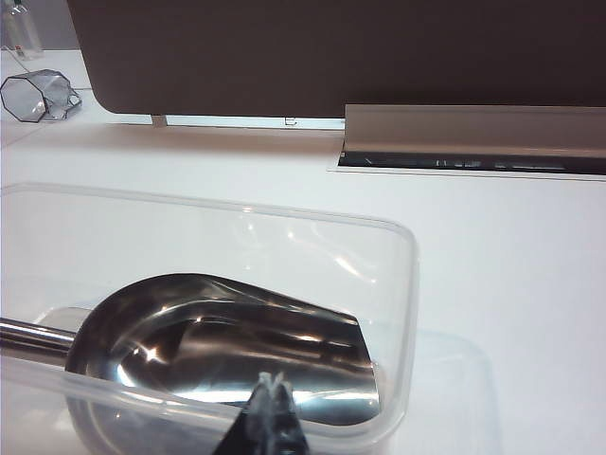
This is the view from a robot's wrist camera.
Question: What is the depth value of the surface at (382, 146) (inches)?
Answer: 24.4 in

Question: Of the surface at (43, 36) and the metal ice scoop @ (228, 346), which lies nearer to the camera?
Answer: The metal ice scoop @ (228, 346)

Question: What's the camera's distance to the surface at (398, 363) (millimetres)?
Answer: 283 mm

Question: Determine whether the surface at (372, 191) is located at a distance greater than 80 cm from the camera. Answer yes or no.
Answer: No

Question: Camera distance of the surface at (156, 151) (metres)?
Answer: 0.630 m

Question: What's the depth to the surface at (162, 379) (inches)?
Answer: 9.3 in

